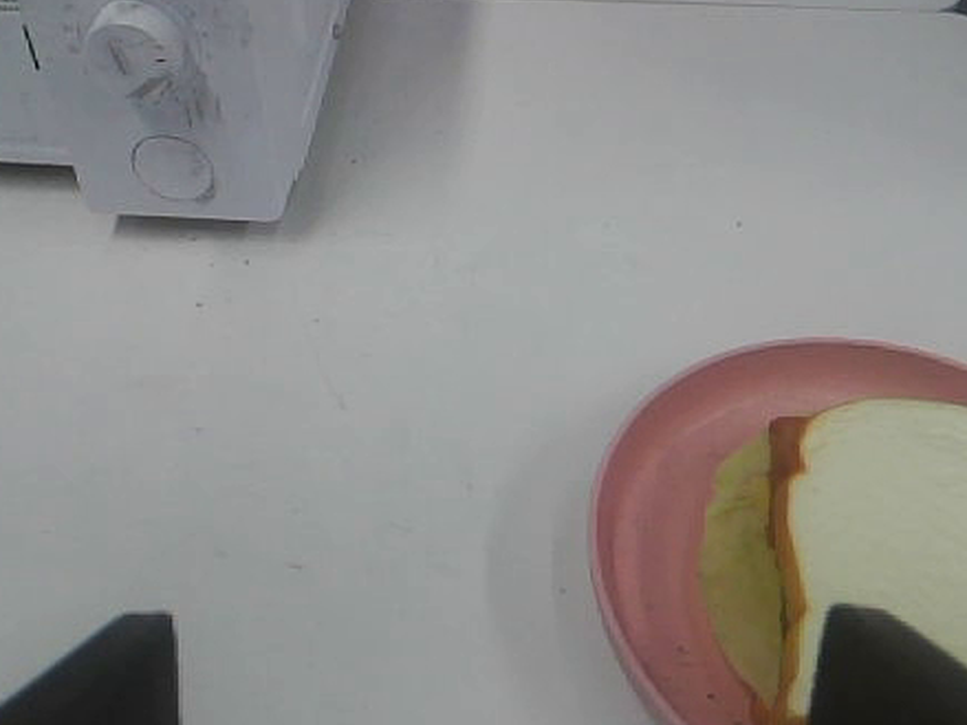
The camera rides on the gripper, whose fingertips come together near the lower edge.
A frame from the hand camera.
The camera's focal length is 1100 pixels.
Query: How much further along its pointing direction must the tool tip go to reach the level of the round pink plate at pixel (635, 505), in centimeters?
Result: 26.7 centimeters from the fingertips.
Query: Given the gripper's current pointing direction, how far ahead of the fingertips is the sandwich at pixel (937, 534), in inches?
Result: The sandwich at pixel (937, 534) is 8.5 inches ahead.
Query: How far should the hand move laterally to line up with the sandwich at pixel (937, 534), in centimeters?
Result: 14.8 centimeters to the right, roughly.
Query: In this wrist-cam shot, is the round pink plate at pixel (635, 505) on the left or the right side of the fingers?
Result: That's right.
